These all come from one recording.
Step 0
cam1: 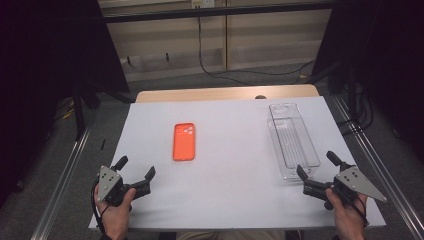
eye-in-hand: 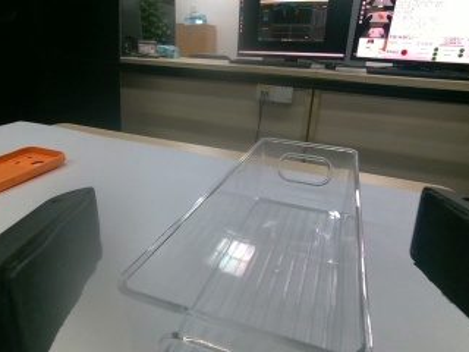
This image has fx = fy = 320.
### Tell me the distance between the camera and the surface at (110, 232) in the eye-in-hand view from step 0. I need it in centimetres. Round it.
about 30 cm

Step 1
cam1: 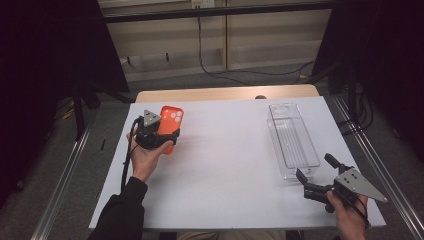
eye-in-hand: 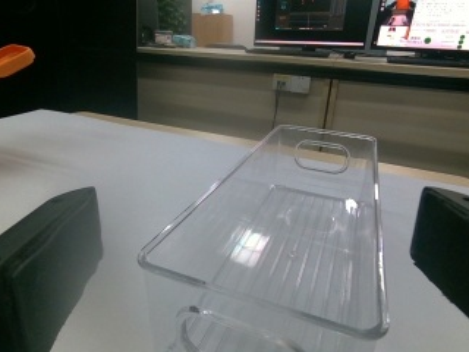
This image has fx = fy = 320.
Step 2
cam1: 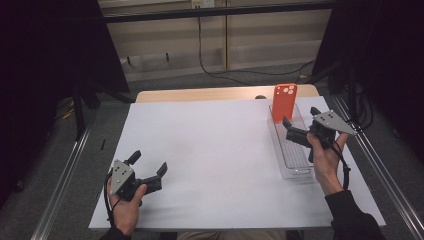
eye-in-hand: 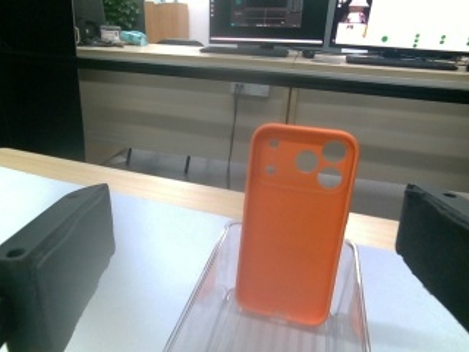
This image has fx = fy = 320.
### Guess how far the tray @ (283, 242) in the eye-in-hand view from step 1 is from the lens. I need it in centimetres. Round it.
about 27 cm

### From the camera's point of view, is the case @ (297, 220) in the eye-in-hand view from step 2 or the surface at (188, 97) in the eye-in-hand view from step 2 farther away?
the surface at (188, 97) in the eye-in-hand view from step 2

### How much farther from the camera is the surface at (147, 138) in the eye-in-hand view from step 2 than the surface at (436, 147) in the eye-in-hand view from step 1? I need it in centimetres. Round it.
25 cm

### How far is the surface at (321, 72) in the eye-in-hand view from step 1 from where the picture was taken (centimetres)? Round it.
about 109 cm

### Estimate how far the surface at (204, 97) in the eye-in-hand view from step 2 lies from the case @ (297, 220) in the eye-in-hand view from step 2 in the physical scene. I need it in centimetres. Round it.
about 129 cm

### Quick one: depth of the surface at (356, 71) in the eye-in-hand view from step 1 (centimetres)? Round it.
about 105 cm

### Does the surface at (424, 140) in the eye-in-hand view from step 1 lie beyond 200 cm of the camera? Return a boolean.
false

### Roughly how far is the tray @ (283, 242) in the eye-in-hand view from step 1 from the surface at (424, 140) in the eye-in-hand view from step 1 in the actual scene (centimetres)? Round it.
about 138 cm

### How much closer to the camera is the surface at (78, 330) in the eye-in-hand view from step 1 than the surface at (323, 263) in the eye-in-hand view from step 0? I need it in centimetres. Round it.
8 cm

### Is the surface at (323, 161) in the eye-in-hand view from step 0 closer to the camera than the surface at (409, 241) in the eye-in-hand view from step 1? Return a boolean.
false

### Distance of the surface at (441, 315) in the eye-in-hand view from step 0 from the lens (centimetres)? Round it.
about 22 cm

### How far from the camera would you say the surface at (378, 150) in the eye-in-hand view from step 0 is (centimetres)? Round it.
about 146 cm

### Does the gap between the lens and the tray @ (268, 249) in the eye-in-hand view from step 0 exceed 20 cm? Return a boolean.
true

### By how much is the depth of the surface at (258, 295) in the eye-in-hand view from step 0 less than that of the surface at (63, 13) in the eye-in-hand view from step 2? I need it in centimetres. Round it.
92 cm

